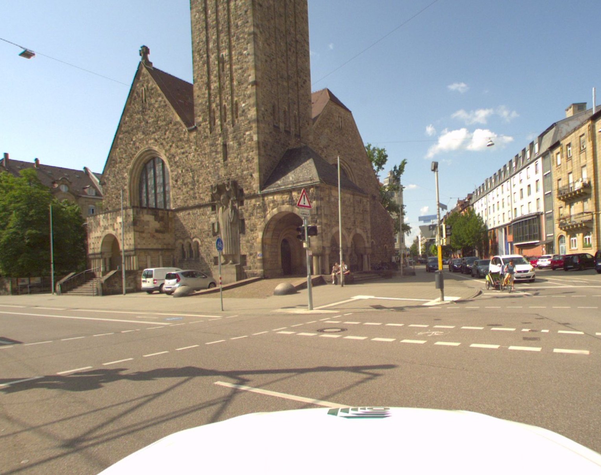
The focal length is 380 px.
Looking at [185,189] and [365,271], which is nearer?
[365,271]

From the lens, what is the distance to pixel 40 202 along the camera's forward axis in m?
41.1

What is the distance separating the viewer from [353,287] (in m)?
21.2

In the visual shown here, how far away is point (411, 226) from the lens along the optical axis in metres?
71.9

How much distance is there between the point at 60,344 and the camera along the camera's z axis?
30.1ft

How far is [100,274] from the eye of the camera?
35.8 m

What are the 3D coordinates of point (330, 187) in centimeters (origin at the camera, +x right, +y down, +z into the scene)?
(221, -341, 2663)

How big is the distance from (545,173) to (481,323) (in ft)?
176

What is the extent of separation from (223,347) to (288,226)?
23736mm

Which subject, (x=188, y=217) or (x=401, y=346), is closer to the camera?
(x=401, y=346)

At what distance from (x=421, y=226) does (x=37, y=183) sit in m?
42.6

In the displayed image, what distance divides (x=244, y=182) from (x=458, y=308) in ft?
69.4

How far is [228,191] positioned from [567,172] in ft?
132

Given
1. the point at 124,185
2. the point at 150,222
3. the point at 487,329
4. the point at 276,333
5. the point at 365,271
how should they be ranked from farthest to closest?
the point at 124,185 → the point at 150,222 → the point at 365,271 → the point at 276,333 → the point at 487,329

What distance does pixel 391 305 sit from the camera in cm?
1428

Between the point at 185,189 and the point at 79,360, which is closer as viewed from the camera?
the point at 79,360

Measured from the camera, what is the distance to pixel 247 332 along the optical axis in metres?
9.73

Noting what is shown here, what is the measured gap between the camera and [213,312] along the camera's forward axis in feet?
50.1

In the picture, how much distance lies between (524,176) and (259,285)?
2127 inches

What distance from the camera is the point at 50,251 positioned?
3662 centimetres

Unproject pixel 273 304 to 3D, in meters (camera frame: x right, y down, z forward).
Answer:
(-1.06, 2.84, 16.49)

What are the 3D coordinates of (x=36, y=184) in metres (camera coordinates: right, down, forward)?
(-26.17, -5.10, 43.32)

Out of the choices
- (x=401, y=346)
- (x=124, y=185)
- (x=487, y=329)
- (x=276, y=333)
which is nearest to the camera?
(x=401, y=346)
